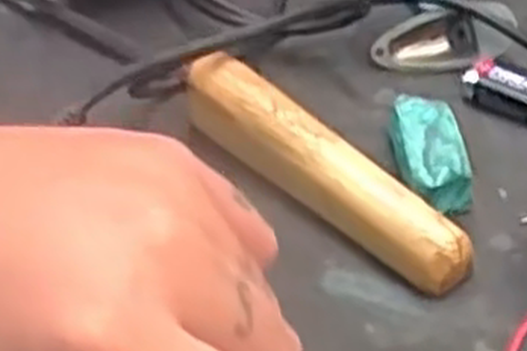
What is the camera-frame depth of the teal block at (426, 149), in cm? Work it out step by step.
Edge pixels: (419, 97), (447, 216)
Physical size across the line of sight ≈ 6.0 cm
Size in the image = √((447 - 419)² + (216 - 97)²) = 122 px
Focal length ≈ 1000 px
Distance from the camera = focal length · physical size / size in the image = 1000 · 6.0 / 122 = 49.2 cm
